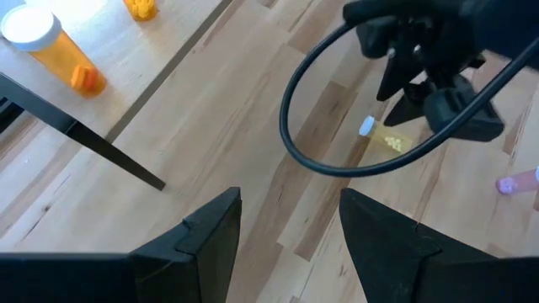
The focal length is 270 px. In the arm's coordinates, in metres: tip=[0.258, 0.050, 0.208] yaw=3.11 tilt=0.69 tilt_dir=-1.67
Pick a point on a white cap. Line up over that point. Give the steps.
White cap: pixel (365, 129)
Going straight down, the gripper lands at: (270, 233)
Gap right in the picture ≈ 0.129 m
Gap up in the picture ≈ 0.133 m
Picture right, in the arm's axes = (cos(yaw), sin(yaw)) = (cos(3.11), sin(3.11)) = (-1.000, 0.032)
Picture up, in the arm's axes = (-sin(yaw), cos(yaw)) = (-0.032, -1.000)
Move = gap right * picture right + gap up * picture up = 0.129 * (-1.000, 0.032) + 0.133 * (-0.032, -1.000) = (-0.133, -0.129) m
Target = tip + move = (0.258, 0.050) + (-0.133, -0.129) = (0.125, -0.079) m
Distance to move = sqrt((-0.133)^2 + (-0.129)^2) = 0.185 m
Lined up before moving (within 0.02 m)? 0.185 >= 0.02, so no
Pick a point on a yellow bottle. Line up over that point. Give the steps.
Yellow bottle: pixel (32, 30)
Going straight down, the gripper lands at: (270, 233)
Gap right in the picture ≈ -0.139 m
Gap up in the picture ≈ 0.094 m
Picture right, in the arm's axes = (cos(yaw), sin(yaw)) = (cos(3.11), sin(3.11)) = (-1.000, 0.032)
Picture up, in the arm's axes = (-sin(yaw), cos(yaw)) = (-0.032, -1.000)
Move = gap right * picture right + gap up * picture up = -0.139 * (-1.000, 0.032) + 0.094 * (-0.032, -1.000) = (0.136, -0.098) m
Target = tip + move = (0.258, 0.050) + (0.136, -0.098) = (0.394, -0.048) m
Distance to move = sqrt(0.136^2 + (-0.098)^2) = 0.168 m
Lined up before moving (within 0.02 m)? 0.168 >= 0.02, so no
